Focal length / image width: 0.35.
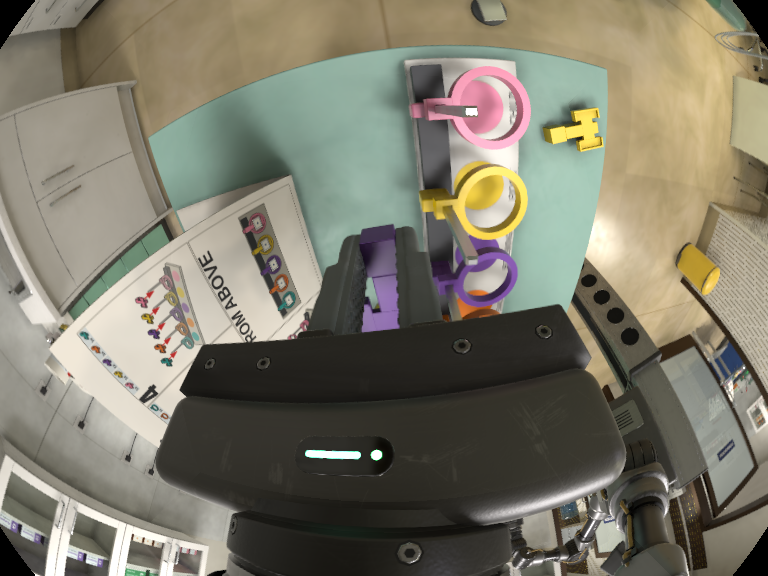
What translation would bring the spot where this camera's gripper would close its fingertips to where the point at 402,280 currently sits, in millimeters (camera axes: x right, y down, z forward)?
(9, 20, -46)

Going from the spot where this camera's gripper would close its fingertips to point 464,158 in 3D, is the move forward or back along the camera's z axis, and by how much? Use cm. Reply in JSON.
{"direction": "forward", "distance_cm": 10.5}

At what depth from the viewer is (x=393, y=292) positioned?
151 millimetres

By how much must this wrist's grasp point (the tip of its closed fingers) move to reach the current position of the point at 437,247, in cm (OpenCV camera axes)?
(6.2, -2.3, 15.3)

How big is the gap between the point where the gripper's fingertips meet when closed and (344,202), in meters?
0.178

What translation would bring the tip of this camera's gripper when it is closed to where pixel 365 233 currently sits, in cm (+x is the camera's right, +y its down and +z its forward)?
(-0.8, -0.5, -1.0)

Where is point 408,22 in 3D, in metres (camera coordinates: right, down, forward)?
(0.093, -1.011, 0.684)

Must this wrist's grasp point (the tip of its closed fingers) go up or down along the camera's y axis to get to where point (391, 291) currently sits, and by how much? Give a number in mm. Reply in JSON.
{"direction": "down", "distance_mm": 25}

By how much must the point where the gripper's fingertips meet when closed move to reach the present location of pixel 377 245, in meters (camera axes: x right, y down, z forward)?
(-0.002, 0.002, -0.018)

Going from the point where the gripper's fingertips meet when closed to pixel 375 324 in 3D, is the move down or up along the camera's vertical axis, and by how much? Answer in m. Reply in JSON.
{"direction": "down", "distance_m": 0.046}

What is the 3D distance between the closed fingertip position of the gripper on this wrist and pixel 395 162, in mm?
169

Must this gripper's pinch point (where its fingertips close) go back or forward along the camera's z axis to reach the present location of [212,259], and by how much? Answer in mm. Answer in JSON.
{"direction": "forward", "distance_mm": 71}

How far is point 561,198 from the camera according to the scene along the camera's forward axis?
0.287 m

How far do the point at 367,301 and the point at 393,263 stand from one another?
0.029 meters

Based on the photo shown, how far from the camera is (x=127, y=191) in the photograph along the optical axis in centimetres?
80.4

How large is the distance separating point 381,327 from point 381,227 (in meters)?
0.062

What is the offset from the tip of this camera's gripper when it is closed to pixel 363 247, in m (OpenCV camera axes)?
(-0.009, 0.003, -0.017)

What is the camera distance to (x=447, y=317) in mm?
361

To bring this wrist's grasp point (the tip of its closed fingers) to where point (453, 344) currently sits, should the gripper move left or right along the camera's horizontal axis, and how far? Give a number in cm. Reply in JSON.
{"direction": "right", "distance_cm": 1.7}
